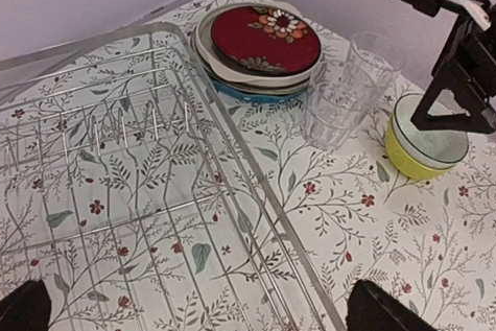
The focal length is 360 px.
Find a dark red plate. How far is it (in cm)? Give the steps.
Location: (266, 40)
Edges: (213, 24), (318, 55)
Apparent span = sqrt((318 - 213)^2 + (55 - 24)^2) = 109 px
Actual span: about 15.7 cm
Distance = focal length * actual span / apparent span = 360 * 15.7 / 109 = 51.9 cm
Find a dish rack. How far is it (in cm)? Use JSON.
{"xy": [99, 176], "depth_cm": 40.0}
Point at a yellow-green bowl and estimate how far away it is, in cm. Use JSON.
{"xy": [403, 161], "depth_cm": 37.9}
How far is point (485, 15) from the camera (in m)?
0.200
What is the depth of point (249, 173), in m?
0.409
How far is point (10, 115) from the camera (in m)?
0.454
